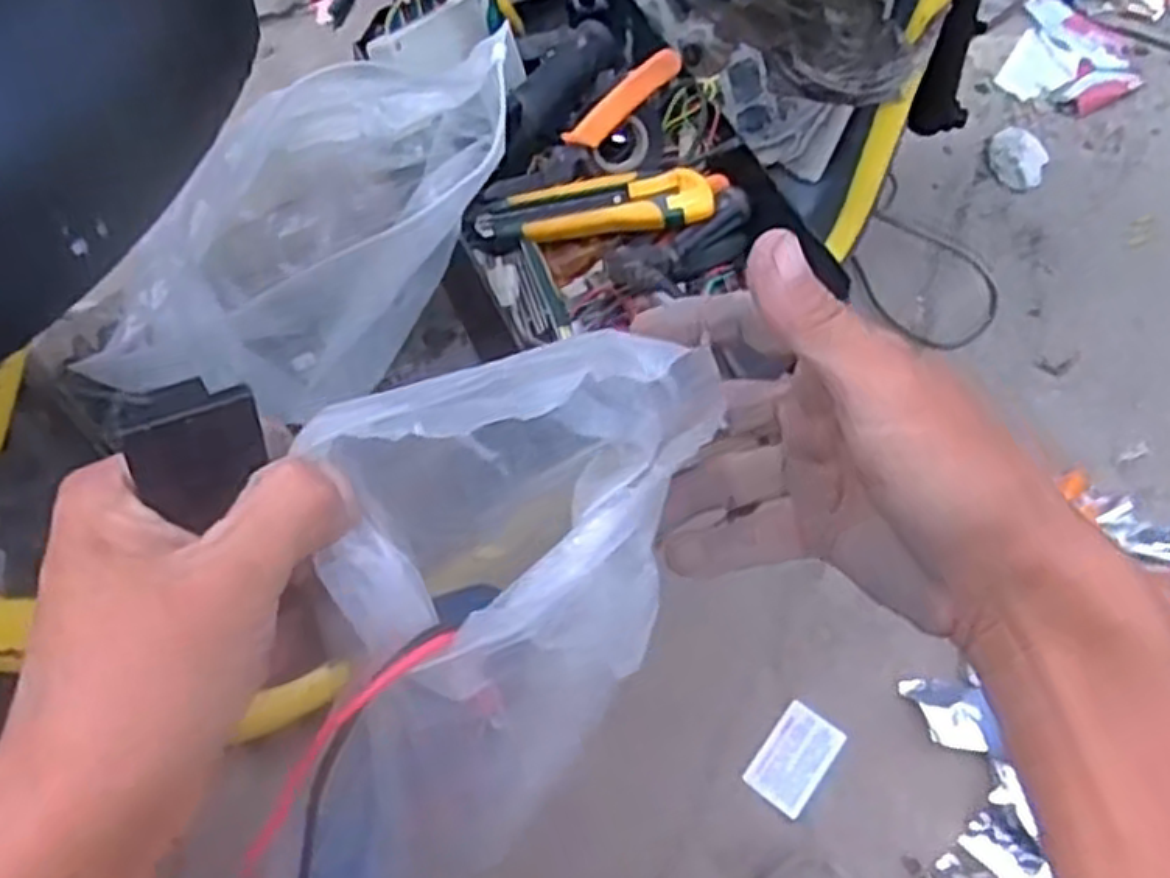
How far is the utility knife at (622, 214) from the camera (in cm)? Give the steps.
Edge pixels: (476, 216), (729, 187)
Actual size across the line of sight ≈ 16.8 cm
Size in the image = √((729 - 476)² + (216 - 187)²) = 255 px
Focal length ≈ 1020 px
Distance from the camera = focal length · actual size / size in the image = 1020 · 16.8 / 255 = 67.2 cm
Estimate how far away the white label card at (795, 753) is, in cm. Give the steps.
Edge pixels: (823, 717), (767, 802)
Actual size across the line of sight ≈ 8.9 cm
Size in the image = √((823 - 767)² + (802 - 717)²) = 102 px
Distance from the camera = focal length · actual size / size in the image = 1020 · 8.9 / 102 = 89.0 cm
